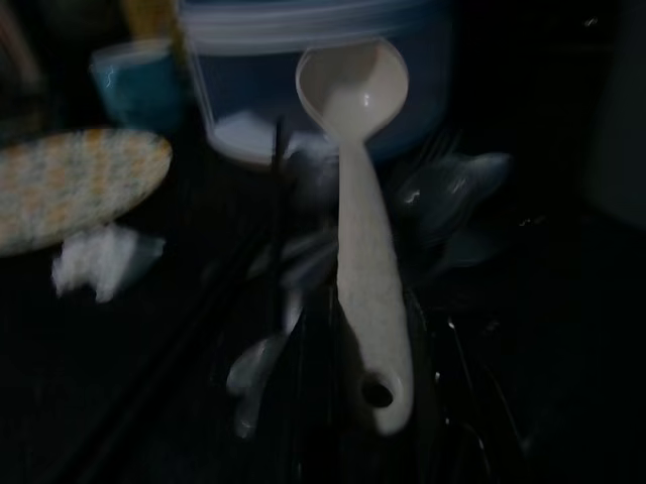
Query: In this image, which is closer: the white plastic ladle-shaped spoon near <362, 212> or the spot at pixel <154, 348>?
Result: The white plastic ladle-shaped spoon near <362, 212>
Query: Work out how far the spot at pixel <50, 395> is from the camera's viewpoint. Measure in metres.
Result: 0.191 m
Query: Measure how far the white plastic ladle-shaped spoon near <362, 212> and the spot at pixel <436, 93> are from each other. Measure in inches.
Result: 9.5 in
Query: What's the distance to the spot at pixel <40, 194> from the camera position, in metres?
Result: 0.366 m
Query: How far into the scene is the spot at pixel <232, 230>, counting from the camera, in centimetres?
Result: 28.8 cm
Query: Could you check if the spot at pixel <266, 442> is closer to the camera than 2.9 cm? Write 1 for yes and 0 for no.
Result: 0
